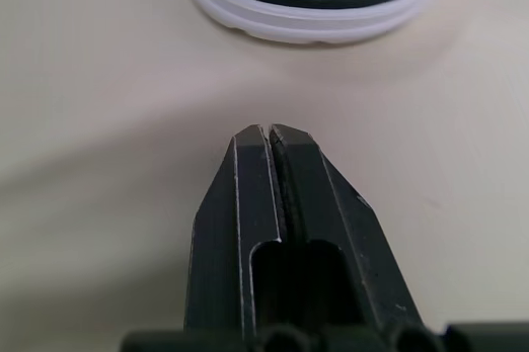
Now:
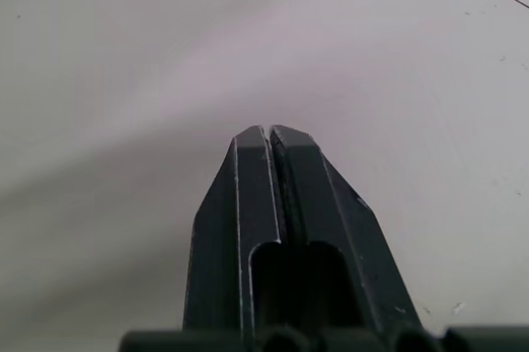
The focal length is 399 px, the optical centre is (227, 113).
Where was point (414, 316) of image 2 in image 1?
on the gripper
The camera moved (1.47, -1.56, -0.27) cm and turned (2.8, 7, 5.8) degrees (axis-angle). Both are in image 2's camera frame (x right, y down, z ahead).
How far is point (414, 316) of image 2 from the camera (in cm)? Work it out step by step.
Same point in image 1: it moves with the camera, so can't triangulate
Depth ≈ 5.5 cm
